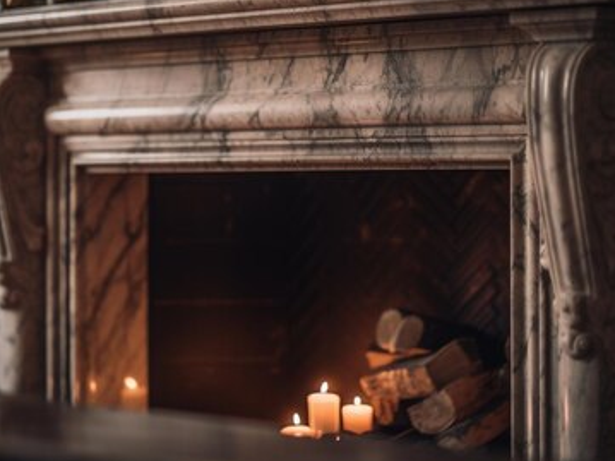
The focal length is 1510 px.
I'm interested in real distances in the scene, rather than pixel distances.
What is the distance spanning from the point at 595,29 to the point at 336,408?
1248 mm

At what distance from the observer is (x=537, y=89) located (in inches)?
104

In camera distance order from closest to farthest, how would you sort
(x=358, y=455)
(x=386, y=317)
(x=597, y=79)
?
(x=358, y=455) → (x=597, y=79) → (x=386, y=317)

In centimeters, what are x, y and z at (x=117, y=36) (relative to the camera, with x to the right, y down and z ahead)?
(-42, -43, 334)

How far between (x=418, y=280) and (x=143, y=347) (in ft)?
2.41

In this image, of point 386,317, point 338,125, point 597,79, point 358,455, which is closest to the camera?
point 358,455

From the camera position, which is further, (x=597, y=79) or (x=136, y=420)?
(x=597, y=79)

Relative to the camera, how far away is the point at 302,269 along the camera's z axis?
390 cm

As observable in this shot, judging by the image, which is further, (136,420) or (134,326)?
(134,326)

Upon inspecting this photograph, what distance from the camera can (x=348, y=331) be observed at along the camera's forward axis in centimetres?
381

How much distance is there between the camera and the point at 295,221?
3.89 m

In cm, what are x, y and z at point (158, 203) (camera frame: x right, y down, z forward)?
(-39, -7, 389)

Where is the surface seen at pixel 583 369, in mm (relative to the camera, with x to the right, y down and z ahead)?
(480, 241, 2643)

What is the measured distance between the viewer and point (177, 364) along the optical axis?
3903mm

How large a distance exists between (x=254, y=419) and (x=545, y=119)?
61.5 inches

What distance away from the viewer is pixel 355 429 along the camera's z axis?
348 cm

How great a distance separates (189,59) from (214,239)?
68 centimetres

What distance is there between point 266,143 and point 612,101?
85 cm

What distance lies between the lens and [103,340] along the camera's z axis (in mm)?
3767

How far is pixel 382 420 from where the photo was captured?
3580 mm

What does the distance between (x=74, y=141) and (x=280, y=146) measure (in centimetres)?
69

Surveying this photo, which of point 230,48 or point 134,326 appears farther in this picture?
point 134,326

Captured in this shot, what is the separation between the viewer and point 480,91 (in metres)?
2.83
